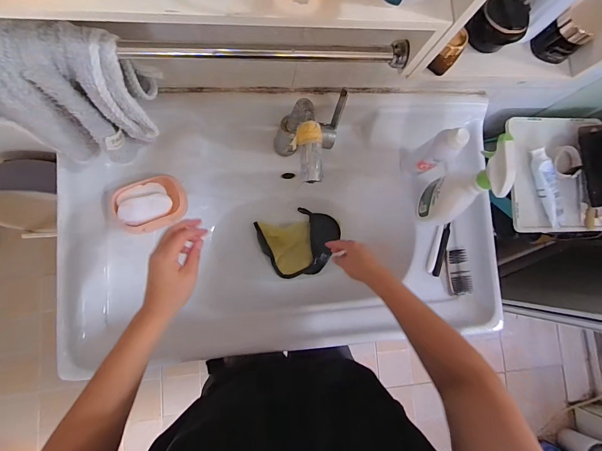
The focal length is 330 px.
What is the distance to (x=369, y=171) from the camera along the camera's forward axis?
720 mm

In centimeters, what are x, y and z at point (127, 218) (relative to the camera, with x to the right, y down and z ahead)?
(-31.2, -1.2, 58.9)

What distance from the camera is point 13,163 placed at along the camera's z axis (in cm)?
84.4

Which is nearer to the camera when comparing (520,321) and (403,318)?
(403,318)

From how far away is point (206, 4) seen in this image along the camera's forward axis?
28.1 centimetres

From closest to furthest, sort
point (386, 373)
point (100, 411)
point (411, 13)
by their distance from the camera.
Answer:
point (411, 13)
point (100, 411)
point (386, 373)

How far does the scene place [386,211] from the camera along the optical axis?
718mm

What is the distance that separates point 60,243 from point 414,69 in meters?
0.605

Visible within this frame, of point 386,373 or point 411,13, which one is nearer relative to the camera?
point 411,13

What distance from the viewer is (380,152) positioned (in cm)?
70.2

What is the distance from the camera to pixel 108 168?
0.608 metres

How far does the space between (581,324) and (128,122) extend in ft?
3.737

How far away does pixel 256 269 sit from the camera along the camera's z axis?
2.402ft

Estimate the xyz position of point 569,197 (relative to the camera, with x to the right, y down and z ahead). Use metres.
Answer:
(0.615, -0.064, 0.749)

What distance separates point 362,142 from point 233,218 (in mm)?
327

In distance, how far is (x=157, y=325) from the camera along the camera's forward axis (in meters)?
0.421

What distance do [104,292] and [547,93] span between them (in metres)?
0.988

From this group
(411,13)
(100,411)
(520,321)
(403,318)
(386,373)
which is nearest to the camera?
(411,13)

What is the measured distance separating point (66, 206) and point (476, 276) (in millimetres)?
780

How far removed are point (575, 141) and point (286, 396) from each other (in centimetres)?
83.2

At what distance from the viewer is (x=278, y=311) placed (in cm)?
72.1

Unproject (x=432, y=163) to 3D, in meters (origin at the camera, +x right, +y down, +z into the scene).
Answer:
(0.242, -0.115, 0.603)

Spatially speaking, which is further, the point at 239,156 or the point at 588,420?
the point at 588,420
